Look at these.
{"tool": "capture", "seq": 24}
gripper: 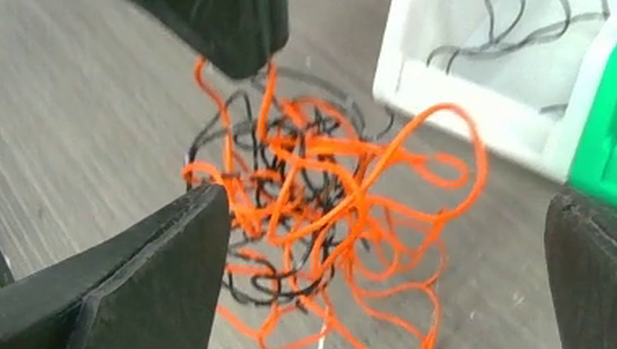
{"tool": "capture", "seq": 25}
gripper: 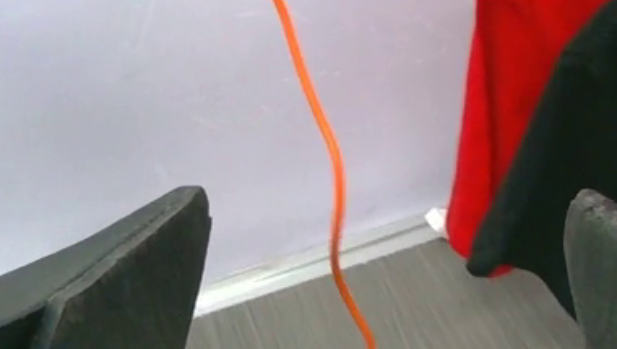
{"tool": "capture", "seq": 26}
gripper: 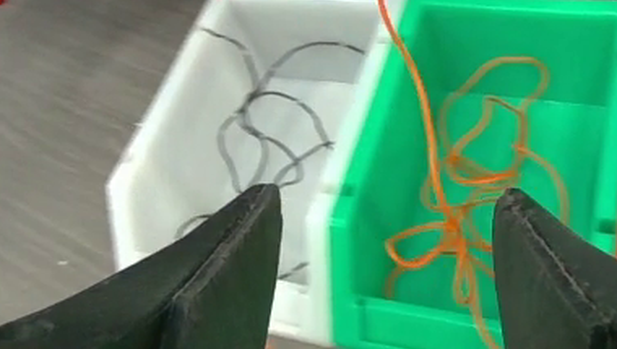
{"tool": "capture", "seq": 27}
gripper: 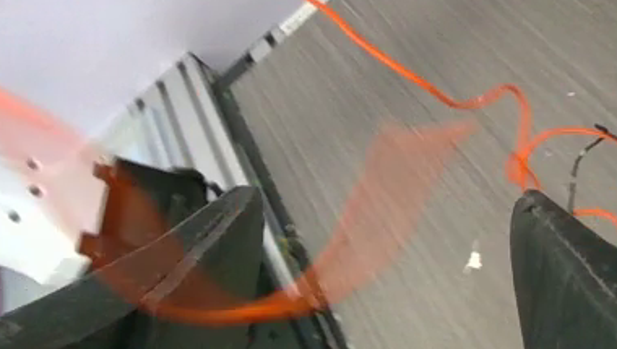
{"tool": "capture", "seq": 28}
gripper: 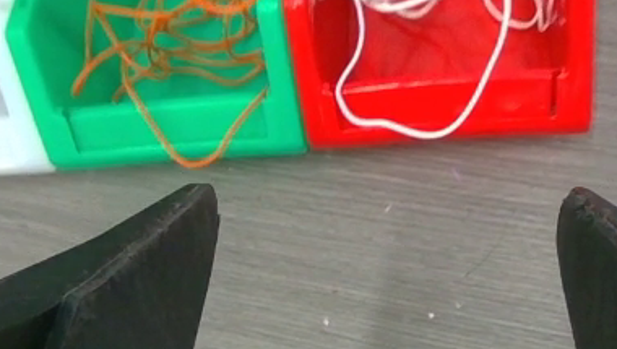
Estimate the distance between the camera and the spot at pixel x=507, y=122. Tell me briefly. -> Somewhere near 28.1 centimetres.
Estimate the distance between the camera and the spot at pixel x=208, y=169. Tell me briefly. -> About 35.0 centimetres.
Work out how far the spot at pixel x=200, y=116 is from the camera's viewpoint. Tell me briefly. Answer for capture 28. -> 31.1 centimetres, roughly.
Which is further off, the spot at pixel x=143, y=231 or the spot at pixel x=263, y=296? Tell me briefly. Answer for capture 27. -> The spot at pixel x=263, y=296, by depth.
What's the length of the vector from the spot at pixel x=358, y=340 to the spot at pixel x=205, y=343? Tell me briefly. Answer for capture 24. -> The distance is about 22.1 centimetres.
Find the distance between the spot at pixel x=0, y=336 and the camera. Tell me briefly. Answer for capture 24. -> 7.5 centimetres, roughly.
